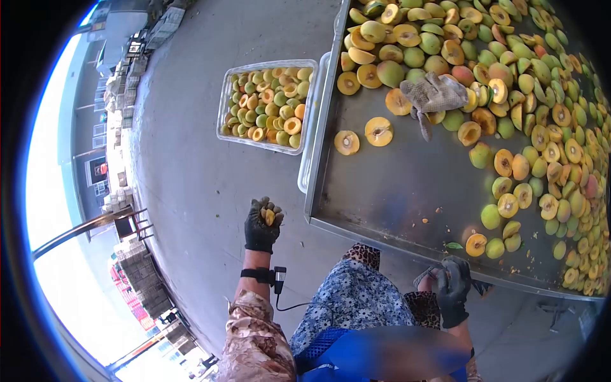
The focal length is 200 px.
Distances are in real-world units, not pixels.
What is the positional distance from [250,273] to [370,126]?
16.72 inches

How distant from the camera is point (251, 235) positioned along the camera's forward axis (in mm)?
439

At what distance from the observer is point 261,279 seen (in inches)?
15.13

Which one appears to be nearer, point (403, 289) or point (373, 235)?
point (373, 235)

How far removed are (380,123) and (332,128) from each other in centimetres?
13.2

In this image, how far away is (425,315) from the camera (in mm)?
593

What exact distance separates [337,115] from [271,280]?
1.433 ft

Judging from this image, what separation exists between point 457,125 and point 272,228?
1.683 feet

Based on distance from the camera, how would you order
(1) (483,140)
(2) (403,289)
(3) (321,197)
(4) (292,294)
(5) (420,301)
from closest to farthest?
(1) (483,140), (3) (321,197), (5) (420,301), (2) (403,289), (4) (292,294)

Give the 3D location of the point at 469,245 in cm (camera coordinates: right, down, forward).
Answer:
(36.6, 12.0, 38.0)

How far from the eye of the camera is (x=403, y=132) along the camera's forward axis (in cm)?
42.4

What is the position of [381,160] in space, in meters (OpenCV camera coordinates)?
(0.139, -0.090, 0.459)

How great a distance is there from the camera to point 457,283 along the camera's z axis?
29.7 centimetres

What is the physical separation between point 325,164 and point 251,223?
0.241 metres

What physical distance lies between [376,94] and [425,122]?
0.498ft

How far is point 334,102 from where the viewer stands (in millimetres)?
453

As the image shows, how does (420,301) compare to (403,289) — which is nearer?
(420,301)

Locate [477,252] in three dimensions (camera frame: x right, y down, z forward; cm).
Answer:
(38.9, 13.8, 36.9)

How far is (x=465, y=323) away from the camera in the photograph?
10.94 inches

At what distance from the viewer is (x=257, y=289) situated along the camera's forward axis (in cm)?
36.4

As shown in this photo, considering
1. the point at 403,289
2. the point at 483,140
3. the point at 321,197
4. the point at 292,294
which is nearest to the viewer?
the point at 483,140

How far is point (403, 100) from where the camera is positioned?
1.237 feet

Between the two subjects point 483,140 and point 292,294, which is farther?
point 292,294
